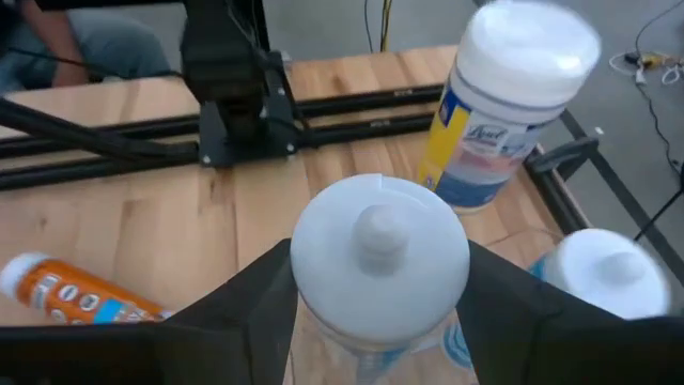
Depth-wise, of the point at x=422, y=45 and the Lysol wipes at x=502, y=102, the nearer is the Lysol wipes at x=502, y=102.
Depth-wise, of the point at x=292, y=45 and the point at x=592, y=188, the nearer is the point at x=592, y=188.
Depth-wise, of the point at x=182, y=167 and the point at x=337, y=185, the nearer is the point at x=337, y=185.
